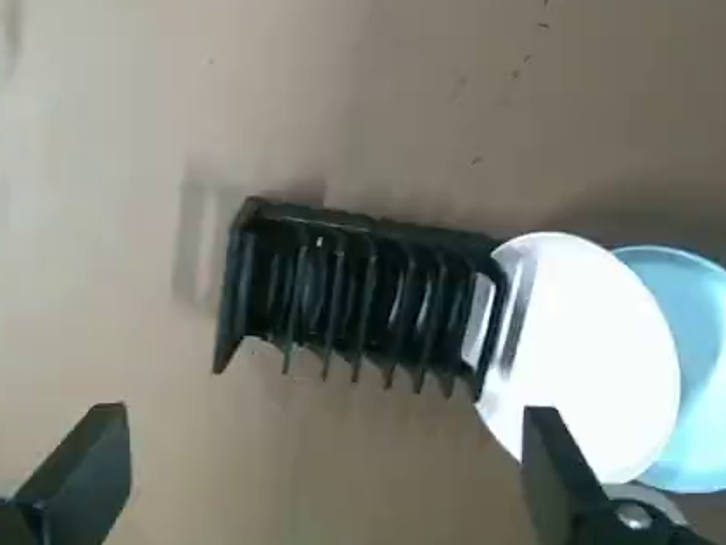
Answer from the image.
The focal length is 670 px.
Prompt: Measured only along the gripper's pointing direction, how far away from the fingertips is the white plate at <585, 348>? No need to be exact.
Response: 34 centimetres

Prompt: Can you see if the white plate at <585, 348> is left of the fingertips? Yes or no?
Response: no

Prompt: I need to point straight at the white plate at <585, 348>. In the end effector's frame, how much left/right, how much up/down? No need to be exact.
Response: right 17 centimetres; down 12 centimetres

